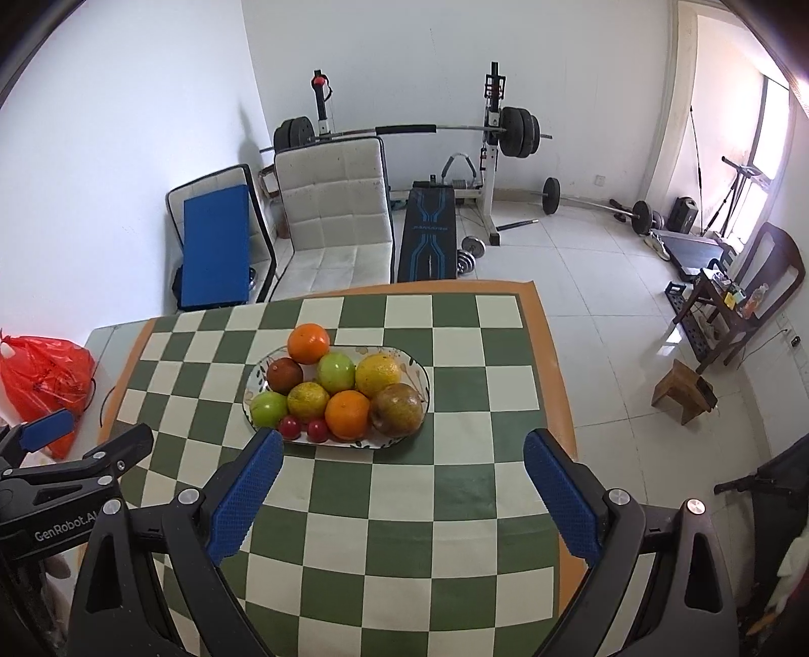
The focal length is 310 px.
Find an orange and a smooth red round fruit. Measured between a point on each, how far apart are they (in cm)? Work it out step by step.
Orange: at (347, 409), depth ≈ 37.9 cm
Smooth red round fruit: at (318, 429), depth ≈ 38.2 cm
Difference across the image ≈ 4.8 cm
Depth difference = 38.2 - 37.9 = 0.3 cm
Total distance = √(difference across the image² + depth difference²) = √(4.8² + 0.3²) = 4.8 cm
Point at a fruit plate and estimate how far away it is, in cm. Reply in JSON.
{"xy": [414, 375], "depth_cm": 44.6}
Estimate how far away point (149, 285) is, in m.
0.899
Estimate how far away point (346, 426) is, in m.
0.374
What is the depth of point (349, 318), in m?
0.545
